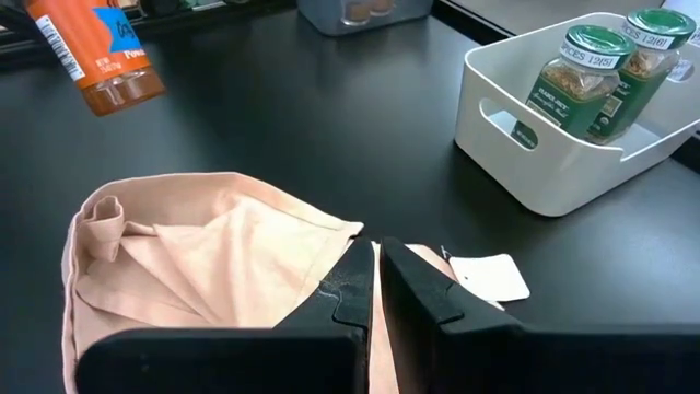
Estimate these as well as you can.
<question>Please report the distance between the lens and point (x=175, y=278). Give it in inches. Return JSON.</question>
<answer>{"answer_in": 8.8}</answer>
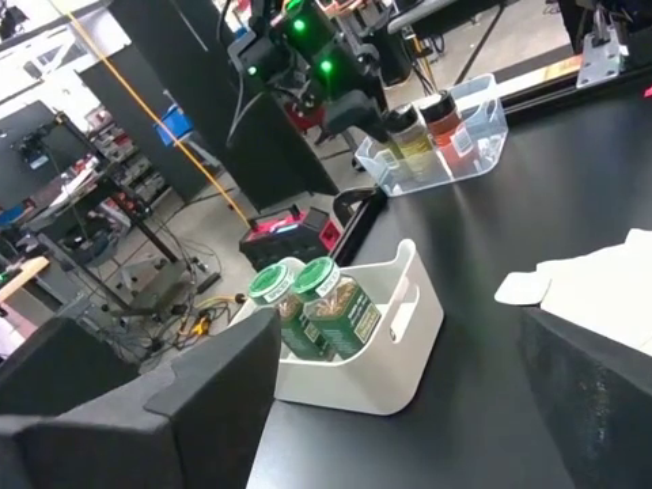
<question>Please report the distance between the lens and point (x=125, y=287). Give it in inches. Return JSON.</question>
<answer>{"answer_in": 149.8}</answer>
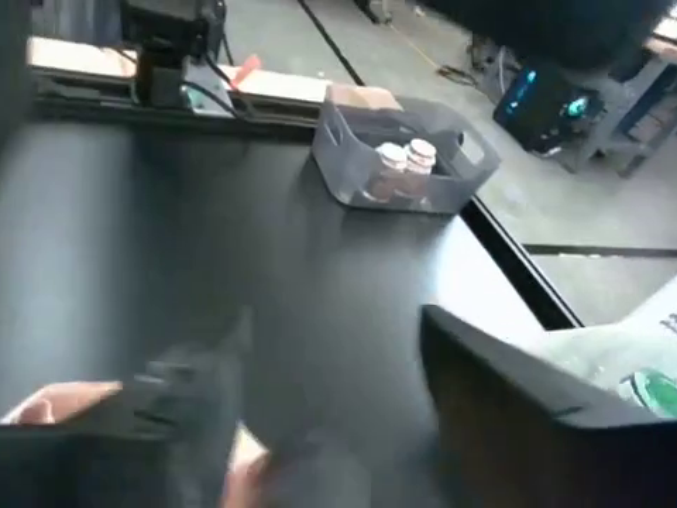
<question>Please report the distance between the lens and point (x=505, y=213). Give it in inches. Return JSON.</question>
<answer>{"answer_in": 95.9}</answer>
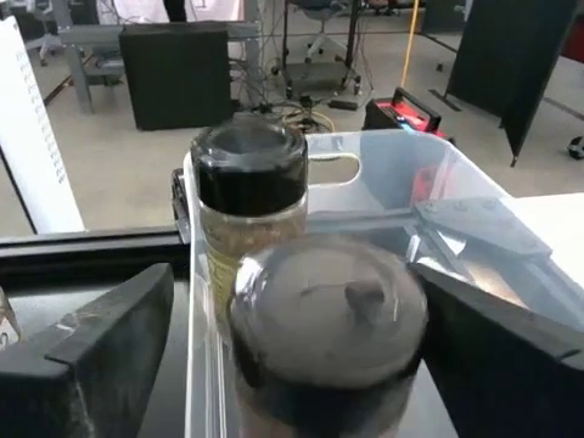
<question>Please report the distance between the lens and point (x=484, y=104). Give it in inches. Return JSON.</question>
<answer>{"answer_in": 99.3}</answer>
